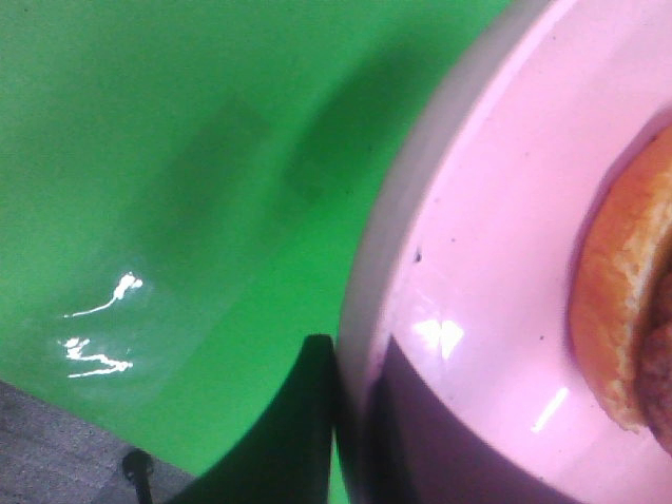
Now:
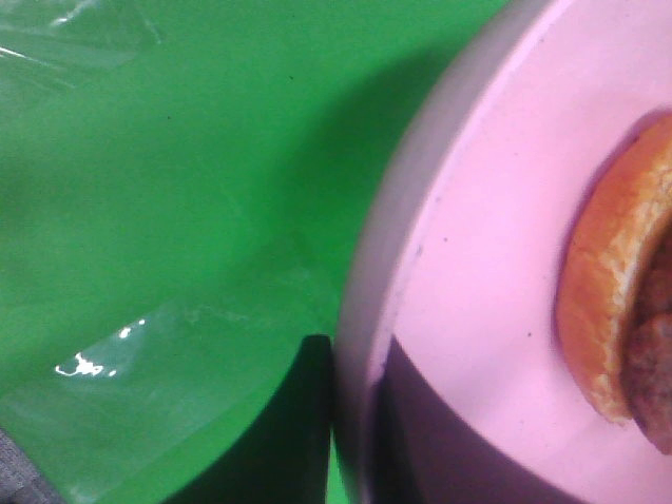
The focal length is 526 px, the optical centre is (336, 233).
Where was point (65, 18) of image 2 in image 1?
out of view
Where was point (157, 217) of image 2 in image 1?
[74, 124]
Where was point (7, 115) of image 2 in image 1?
out of view
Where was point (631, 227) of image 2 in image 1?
moved
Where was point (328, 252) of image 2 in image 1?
[287, 109]
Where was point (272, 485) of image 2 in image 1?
on the gripper
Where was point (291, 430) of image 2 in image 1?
on the gripper
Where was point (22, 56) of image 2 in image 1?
out of view
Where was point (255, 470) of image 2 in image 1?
on the gripper
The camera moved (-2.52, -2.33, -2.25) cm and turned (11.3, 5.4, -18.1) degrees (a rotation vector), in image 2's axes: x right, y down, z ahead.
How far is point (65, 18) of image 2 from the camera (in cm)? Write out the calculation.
Match in image 1: out of view, so can't triangulate
Estimated depth ≈ 16.0 cm
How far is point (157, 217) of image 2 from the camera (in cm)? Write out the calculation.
Match in image 1: (74, 124)
Lens distortion: small
Corrected for the turn = (74, 124) rotated by (-11.3, -5.4, 18.1) degrees = (53, 141)
Shift in x = 53 − 157 = -104 px
Pixels from centre = 53 − 336 = -283 px
Depth = (focal length × move right − pixels from centre × move ahead) / shift = (526 × (-2.52) − (-283) × (-2.25)) / (-104) = (-1325.52 − 636.75) / (-104) = -1962.27 / (-104) = 18.9 cm
